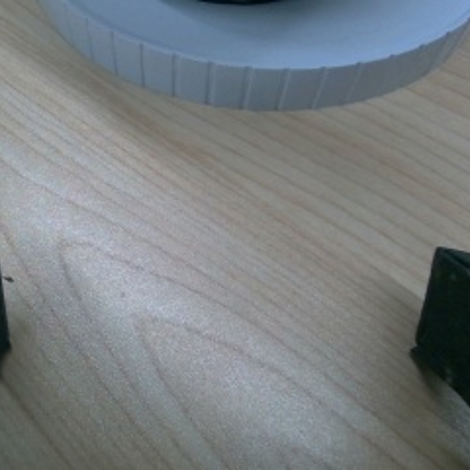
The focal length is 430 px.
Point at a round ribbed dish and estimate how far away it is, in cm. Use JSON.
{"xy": [290, 53], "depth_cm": 11.7}
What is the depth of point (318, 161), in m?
0.117
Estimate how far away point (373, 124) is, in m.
0.123
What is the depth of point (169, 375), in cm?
9.2
